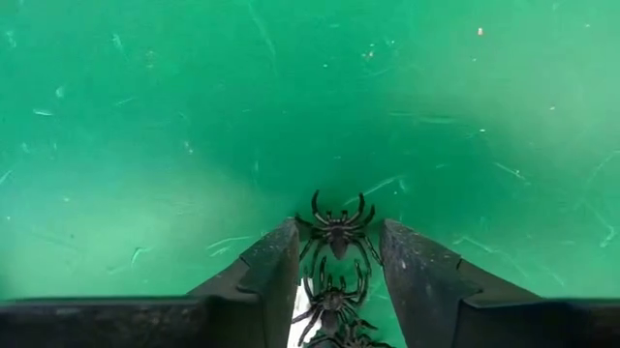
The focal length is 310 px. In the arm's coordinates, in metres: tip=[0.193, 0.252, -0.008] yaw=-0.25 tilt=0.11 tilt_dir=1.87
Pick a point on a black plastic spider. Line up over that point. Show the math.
Black plastic spider: at (339, 233)
Spot straight below the gripper: (341, 231)
Gap right in the picture ~ -0.001 m
Gap up in the picture ~ 0.001 m
Picture right, in the arm's axes = (cos(yaw), sin(yaw)) = (cos(-0.25), sin(-0.25)) = (0.969, -0.247)
Picture up, in the arm's axes = (-sin(yaw), cos(yaw)) = (0.247, 0.969)
Move = gap right * picture right + gap up * picture up = -0.001 * (0.969, -0.247) + 0.001 * (0.247, 0.969) = (-0.001, 0.001) m
New position = tip + move = (0.193, 0.252) + (-0.001, 0.001) = (0.192, 0.253) m
Distance to move = sqrt((-0.001)**2 + 0.001**2) = 0.001 m
Already lined up (within 0.02 m)? 0.001 < 0.02, so yes
